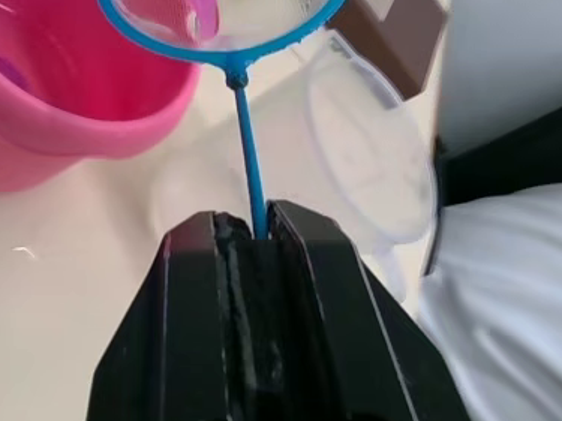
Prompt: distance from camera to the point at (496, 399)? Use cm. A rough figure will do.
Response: About 73 centimeters.

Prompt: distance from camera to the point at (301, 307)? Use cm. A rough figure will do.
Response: About 7 centimeters.

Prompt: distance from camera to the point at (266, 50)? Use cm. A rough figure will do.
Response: About 17 centimeters.

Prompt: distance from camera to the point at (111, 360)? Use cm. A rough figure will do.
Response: About 6 centimeters.

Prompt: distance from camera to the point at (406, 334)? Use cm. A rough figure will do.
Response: About 7 centimeters.

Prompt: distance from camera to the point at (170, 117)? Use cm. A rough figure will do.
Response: About 20 centimeters.

